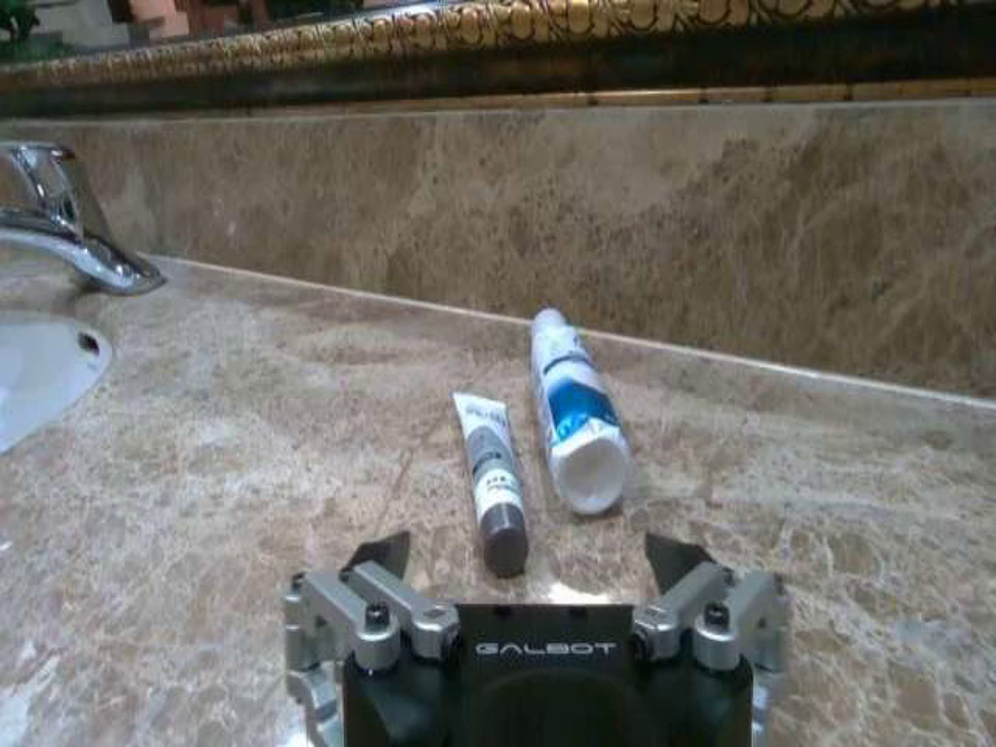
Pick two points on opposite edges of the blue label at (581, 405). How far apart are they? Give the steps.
Physical size ~ 2.9 cm
Edges: (551, 414), (607, 399)
Size in the image = sqrt((607 - 551)**2 + (414 - 399)**2) = 58 px
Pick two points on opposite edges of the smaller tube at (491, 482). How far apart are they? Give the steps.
Physical size ~ 2.1 cm
Edges: (473, 486), (517, 477)
Size in the image = sqrt((517 - 473)**2 + (486 - 477)**2) = 45 px
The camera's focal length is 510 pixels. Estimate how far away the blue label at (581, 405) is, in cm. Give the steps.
Distance from the camera = focal length * physical size / size in the image = 510 * 2.9 / 58 = 25.5 cm
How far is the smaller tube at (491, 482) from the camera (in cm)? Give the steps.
Distance from the camera = focal length * physical size / size in the image = 510 * 2.1 / 45 = 23.8 cm
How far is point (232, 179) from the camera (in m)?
0.527
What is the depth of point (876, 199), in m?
0.281
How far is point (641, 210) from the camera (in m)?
0.344
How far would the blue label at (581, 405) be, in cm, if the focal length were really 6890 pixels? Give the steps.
Distance from the camera = focal length * physical size / size in the image = 6890 * 2.9 / 58 = 344.5 cm
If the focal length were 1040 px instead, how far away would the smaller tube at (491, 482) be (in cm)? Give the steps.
Distance from the camera = focal length * physical size / size in the image = 1040 * 2.1 / 45 = 48.5 cm
